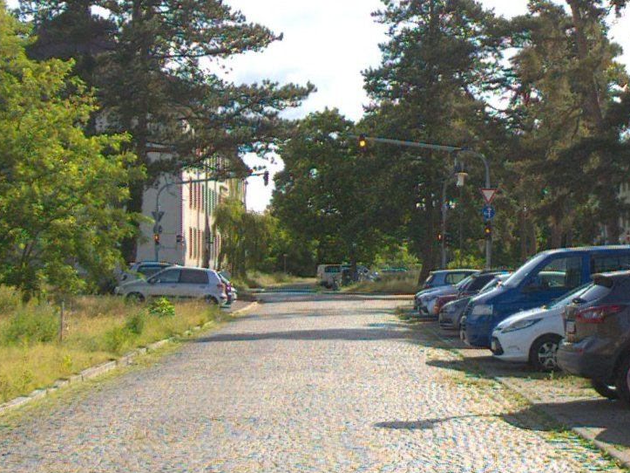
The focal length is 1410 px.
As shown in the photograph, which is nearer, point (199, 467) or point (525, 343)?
point (199, 467)

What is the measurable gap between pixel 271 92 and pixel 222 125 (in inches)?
112

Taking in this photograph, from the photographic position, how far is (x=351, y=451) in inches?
479

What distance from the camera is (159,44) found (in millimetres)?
63473

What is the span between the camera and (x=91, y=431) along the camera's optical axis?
1383cm

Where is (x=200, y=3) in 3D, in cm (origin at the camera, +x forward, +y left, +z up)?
(6830, 547, 1069)

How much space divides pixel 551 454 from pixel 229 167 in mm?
60562

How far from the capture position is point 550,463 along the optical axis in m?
11.6

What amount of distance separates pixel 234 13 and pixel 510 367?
168ft

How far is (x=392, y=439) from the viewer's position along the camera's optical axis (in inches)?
504

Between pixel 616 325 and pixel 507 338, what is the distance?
660 cm

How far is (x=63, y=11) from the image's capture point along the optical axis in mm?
69368

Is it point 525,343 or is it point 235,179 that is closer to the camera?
point 525,343

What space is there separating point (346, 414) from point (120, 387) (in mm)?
5298

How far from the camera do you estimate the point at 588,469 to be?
1136cm

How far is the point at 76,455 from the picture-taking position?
12.0m

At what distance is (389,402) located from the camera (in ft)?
53.3

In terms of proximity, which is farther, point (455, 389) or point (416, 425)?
point (455, 389)

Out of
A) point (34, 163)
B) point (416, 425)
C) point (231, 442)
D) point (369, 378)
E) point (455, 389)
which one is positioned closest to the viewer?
point (231, 442)

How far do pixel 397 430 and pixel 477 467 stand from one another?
2612mm

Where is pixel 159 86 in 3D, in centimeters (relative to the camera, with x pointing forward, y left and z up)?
(6739, 730, 675)

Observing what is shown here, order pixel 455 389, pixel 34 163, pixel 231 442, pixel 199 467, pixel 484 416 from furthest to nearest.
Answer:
pixel 34 163
pixel 455 389
pixel 484 416
pixel 231 442
pixel 199 467

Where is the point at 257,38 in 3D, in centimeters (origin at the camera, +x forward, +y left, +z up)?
(6986, 281, 928)
